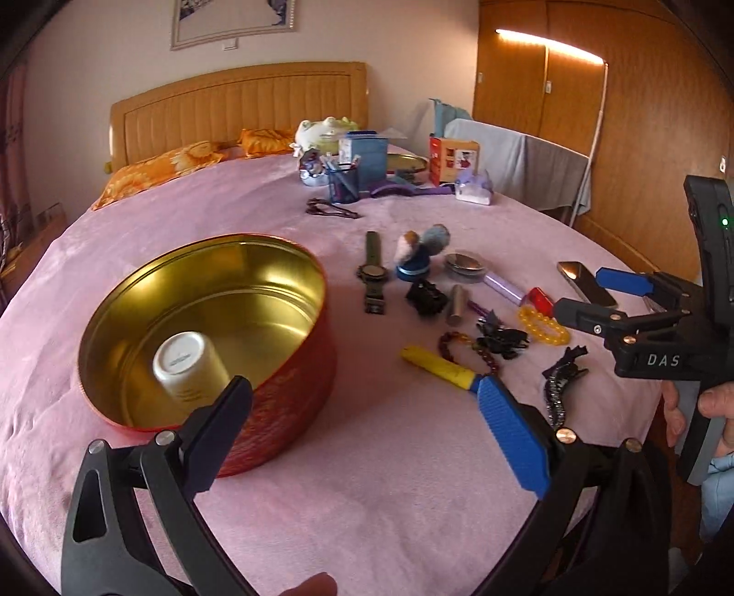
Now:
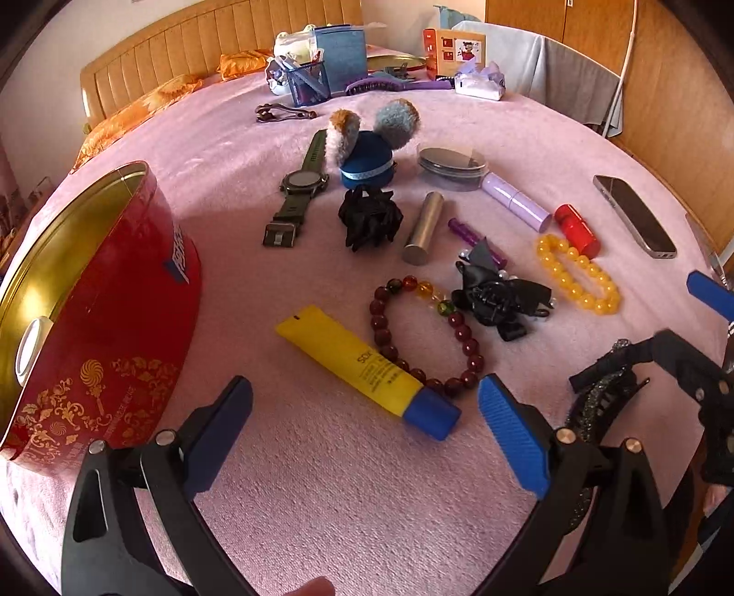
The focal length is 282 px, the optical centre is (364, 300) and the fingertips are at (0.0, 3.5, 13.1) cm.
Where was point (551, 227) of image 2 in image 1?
[526, 302]
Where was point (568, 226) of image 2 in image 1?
[536, 301]
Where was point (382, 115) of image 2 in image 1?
[429, 234]
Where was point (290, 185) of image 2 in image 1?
[365, 274]
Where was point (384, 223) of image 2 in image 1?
[441, 303]
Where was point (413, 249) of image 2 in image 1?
[455, 317]
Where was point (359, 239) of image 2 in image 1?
[428, 311]
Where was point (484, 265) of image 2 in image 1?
[492, 323]
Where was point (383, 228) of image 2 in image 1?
[441, 305]
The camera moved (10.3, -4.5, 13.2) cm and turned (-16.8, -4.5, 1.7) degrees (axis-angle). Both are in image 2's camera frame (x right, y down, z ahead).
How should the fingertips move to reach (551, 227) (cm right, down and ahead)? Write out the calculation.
Same point in image 1: (526, 302)
Lens distortion: too large to triangulate
Depth ~ 20.9 cm
Right of the camera ~ 17.0 cm
Down from the camera ~ -6.7 cm
From the fingertips = (right, down, depth) - fingertips = (17.0, -6.7, 20.9) - (0.0, 3.5, 13.1) = (17.0, -10.2, 7.8) cm
Between the fingers? no
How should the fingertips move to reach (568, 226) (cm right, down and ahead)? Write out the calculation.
Same point in image 1: (536, 301)
Lens distortion: too large to triangulate
Depth ~ 19.5 cm
Right of the camera ~ 18.1 cm
Down from the camera ~ -6.6 cm
From the fingertips = (right, down, depth) - fingertips = (18.1, -6.6, 19.5) - (0.0, 3.5, 13.1) = (18.1, -10.1, 6.4) cm
Between the fingers? no
